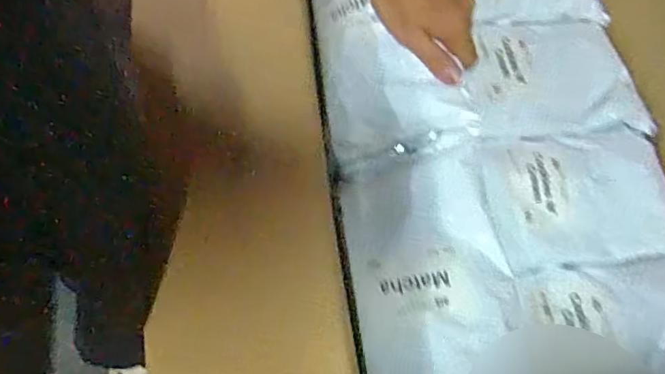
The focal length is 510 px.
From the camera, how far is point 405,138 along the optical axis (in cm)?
48.0

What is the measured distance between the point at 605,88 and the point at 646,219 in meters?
0.145

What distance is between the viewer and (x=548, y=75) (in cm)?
53.2

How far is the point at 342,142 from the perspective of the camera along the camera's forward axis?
0.512 metres

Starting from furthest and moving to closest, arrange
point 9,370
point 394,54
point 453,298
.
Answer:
point 9,370 > point 394,54 > point 453,298

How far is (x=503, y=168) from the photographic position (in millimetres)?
495

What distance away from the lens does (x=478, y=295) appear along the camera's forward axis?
1.356ft

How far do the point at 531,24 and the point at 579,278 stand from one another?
0.941 feet

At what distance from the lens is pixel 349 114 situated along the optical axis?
0.503 metres

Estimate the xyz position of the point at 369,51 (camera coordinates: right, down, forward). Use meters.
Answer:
(0.037, -0.129, 0.488)

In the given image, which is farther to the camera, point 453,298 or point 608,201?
point 608,201

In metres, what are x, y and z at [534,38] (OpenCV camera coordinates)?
(0.218, -0.159, 0.542)

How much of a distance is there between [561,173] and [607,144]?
71 millimetres

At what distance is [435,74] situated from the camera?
46.9cm

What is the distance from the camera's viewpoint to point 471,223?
43.7 centimetres

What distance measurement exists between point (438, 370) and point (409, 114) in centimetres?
22.3

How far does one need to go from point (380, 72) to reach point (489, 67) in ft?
0.418

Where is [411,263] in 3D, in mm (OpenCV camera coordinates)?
(69, 65, 432)

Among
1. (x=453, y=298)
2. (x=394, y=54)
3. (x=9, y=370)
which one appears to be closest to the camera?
(x=453, y=298)

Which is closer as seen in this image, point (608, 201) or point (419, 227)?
point (419, 227)

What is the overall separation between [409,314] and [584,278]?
0.176 m

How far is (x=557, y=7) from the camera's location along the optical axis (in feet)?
1.862

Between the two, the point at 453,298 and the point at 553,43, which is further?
the point at 553,43
